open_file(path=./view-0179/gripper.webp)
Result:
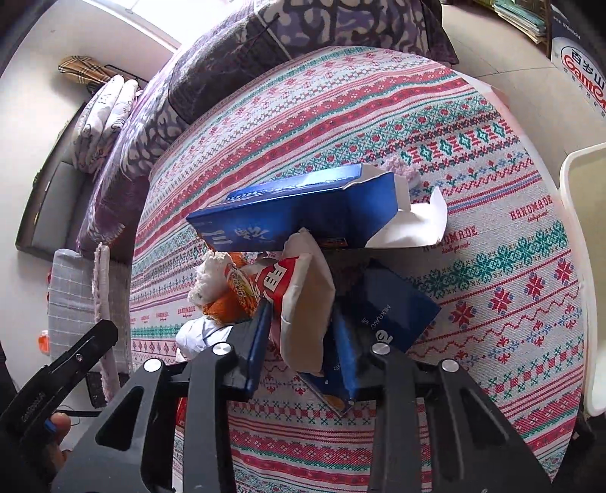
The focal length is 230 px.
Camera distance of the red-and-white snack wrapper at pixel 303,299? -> 10.7 cm
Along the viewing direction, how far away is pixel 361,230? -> 10.6 cm
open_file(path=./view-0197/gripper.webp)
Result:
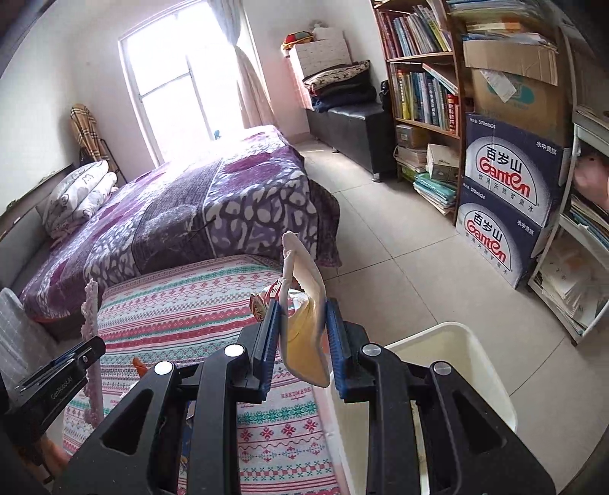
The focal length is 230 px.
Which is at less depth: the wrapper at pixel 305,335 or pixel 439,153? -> the wrapper at pixel 305,335
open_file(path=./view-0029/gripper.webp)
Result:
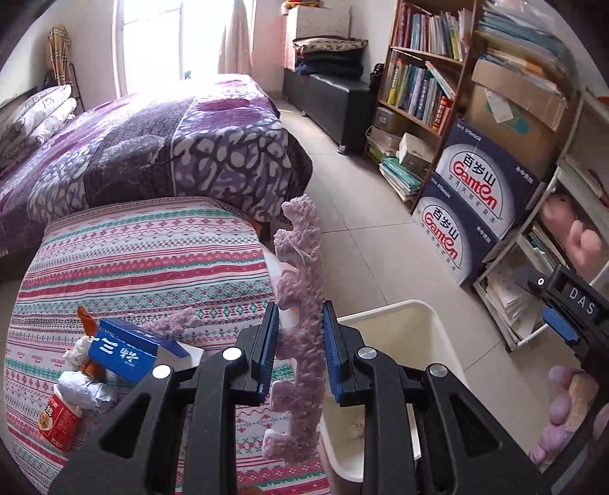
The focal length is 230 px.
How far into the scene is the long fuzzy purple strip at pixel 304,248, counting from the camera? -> 12.9 cm
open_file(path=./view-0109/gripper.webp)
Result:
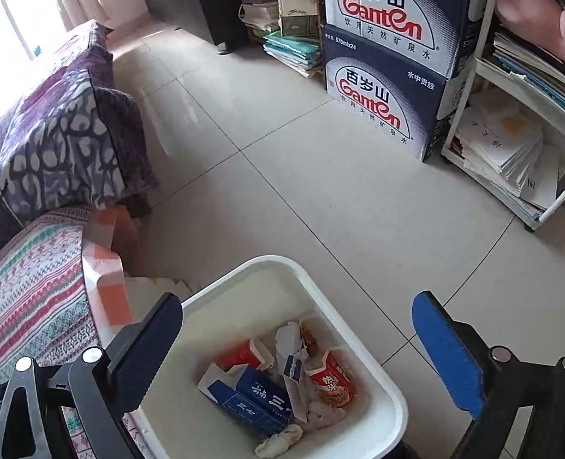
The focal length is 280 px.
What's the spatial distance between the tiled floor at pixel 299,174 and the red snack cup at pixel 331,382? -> 44.8 cm
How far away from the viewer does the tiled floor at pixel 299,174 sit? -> 64.8 cm
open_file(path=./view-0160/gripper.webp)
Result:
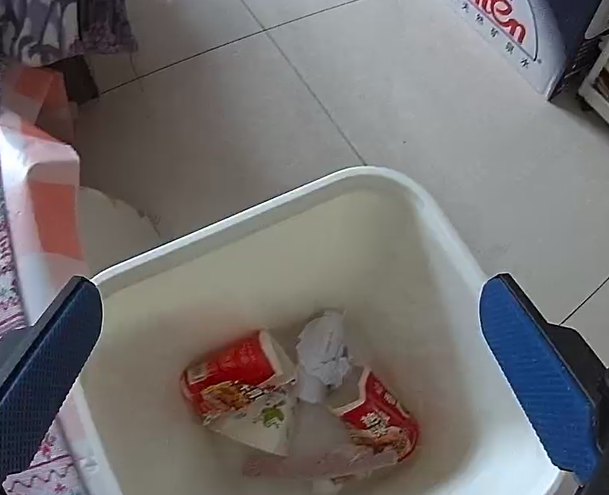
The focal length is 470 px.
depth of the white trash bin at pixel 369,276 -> 36.8 cm
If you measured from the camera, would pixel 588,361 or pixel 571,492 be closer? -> pixel 588,361
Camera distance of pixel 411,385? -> 40.7 cm
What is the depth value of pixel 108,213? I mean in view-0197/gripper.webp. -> 100.6 cm
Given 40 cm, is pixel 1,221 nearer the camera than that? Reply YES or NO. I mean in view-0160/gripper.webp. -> YES
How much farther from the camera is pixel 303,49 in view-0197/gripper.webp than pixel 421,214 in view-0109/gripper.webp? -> 84.1 cm
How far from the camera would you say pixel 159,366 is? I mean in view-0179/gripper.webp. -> 6.3 cm
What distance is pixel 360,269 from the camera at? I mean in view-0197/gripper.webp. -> 76.8 cm
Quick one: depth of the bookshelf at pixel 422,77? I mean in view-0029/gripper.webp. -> 66.9 cm
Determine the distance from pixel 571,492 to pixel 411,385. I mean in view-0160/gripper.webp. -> 26.7 cm
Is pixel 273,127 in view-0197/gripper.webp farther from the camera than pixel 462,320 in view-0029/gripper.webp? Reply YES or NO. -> YES
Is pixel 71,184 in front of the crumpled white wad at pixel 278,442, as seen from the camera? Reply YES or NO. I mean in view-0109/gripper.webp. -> NO
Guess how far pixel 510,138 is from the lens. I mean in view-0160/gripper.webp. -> 59.9 cm
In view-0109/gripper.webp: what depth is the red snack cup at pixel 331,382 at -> 37.5 cm
